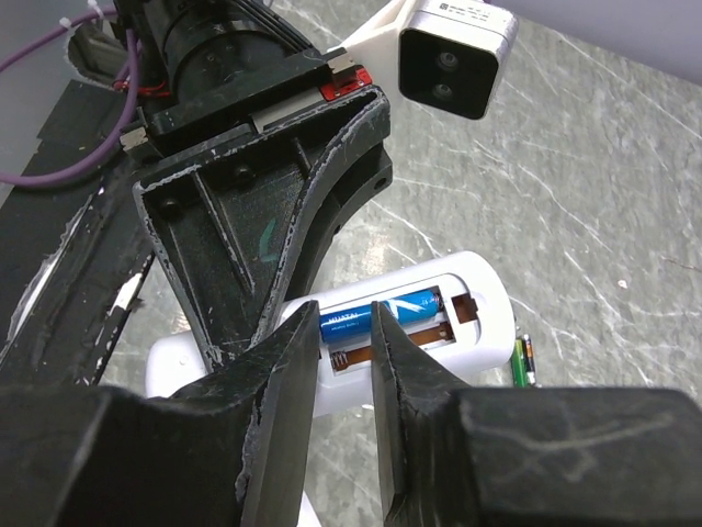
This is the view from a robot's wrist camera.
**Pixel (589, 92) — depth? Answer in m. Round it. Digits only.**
0.52

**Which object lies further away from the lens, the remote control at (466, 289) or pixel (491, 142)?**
pixel (491, 142)

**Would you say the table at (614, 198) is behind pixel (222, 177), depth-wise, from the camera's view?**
yes

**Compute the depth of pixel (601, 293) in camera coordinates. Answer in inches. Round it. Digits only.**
17

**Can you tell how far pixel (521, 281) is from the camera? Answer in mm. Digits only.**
414

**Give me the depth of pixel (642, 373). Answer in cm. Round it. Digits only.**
41

